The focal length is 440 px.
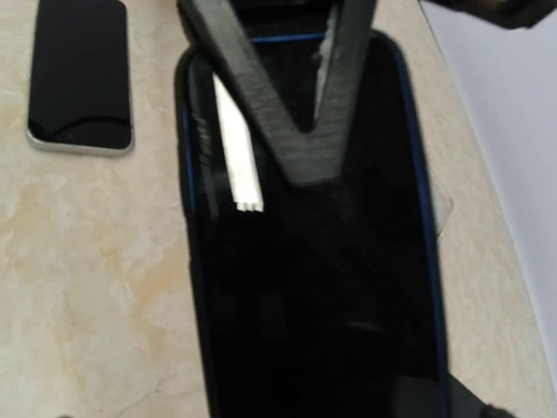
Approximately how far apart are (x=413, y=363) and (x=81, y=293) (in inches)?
7.53

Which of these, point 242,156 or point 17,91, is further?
point 17,91

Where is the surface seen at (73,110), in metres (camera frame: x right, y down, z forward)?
(-0.131, -0.065, 0.273)

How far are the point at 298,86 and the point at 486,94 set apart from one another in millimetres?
612

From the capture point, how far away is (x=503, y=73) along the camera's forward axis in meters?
0.605

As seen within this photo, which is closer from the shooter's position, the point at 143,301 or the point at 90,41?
the point at 143,301

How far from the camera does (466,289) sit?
1.505 ft

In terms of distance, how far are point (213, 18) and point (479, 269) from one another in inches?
18.51

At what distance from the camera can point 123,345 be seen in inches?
9.65

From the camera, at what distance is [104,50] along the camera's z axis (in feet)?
0.999

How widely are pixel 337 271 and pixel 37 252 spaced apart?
0.189 metres

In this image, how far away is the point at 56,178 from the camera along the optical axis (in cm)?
25.9

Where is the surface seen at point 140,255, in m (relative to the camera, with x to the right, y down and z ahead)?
(-0.084, 0.029, 0.272)

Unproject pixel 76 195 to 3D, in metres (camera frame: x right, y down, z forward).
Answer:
(-0.123, -0.009, 0.263)

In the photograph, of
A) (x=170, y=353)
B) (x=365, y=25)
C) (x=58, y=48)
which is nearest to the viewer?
(x=365, y=25)

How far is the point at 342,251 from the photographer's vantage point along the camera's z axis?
0.128m

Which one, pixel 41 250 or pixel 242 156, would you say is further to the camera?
pixel 41 250

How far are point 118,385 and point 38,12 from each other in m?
0.261

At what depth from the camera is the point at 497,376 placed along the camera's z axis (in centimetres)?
43.5

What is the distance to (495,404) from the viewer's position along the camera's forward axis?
41.7cm

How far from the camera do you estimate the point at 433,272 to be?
13.2cm

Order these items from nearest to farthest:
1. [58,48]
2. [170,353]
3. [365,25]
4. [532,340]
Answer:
[365,25] → [170,353] → [58,48] → [532,340]

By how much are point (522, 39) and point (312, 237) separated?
62.5 cm
